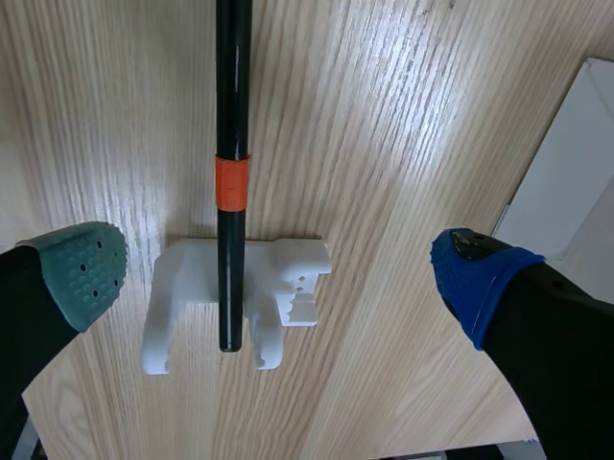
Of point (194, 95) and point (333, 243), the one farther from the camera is point (333, 243).
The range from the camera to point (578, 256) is 16.8 centimeters.
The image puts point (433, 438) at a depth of 38.7 centimeters.
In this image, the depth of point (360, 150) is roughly 17.4 centimeters.
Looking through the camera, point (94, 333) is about 20.8 centimeters away.
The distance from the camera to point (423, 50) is 15.2 centimeters.
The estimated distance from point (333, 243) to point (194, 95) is 10.2 centimeters.
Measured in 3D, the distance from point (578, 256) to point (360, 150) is 11.0 centimeters.
